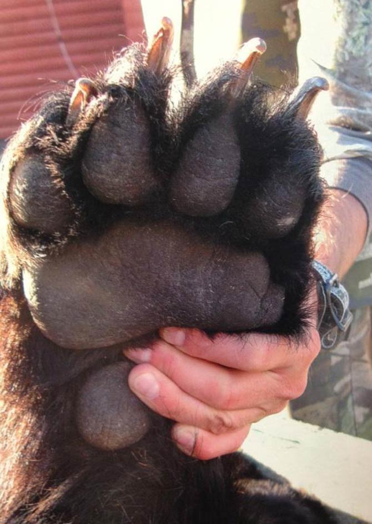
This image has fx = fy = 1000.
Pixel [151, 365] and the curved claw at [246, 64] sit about 17.8 cm from each other.
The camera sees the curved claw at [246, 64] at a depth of 46.6 cm.
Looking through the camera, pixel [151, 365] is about 55.1 cm away.
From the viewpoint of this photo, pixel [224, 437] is 59.1 cm away.
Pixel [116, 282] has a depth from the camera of 50.0 cm.
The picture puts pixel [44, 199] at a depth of 46.3 cm.
